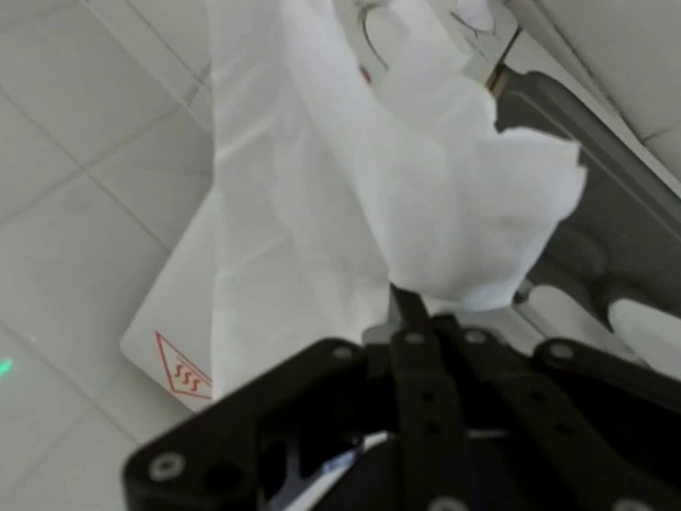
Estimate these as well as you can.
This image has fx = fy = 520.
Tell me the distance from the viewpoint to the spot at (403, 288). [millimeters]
160 mm
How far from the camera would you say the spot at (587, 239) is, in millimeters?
349 mm
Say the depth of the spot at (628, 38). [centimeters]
28.3 cm
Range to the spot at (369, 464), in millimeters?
90 mm
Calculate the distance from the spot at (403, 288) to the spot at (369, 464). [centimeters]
7.6 cm
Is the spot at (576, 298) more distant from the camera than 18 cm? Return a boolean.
true
